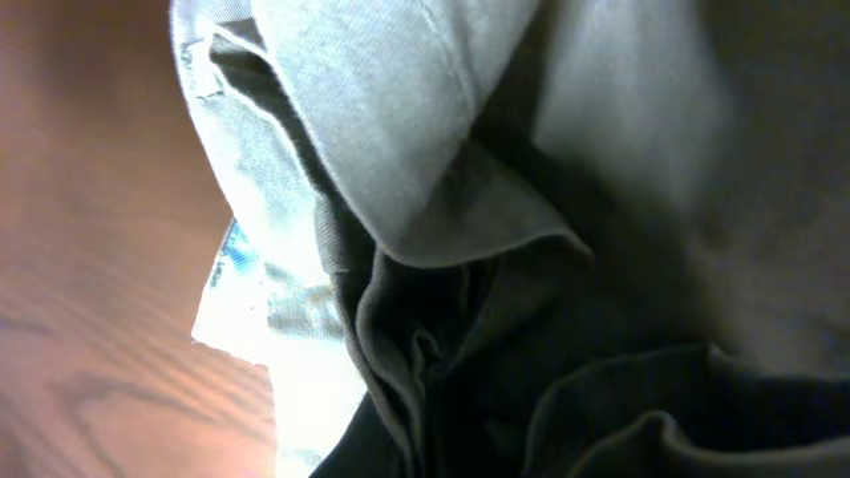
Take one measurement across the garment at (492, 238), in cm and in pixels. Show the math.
Physical size ≈ 17.1 cm
Edges: (246, 238), (840, 238)
Size in pixels = 840 - 246 = 594 px
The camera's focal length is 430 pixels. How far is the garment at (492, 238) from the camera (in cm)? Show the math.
Distance = focal length · physical size / size in pixels = 430 · 17.1 / 594 = 12.4 cm
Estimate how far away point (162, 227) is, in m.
0.182
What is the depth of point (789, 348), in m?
0.122
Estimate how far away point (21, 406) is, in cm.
23.2
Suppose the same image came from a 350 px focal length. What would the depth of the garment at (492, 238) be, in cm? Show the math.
Distance = focal length · physical size / size in pixels = 350 · 17.1 / 594 = 10.1 cm
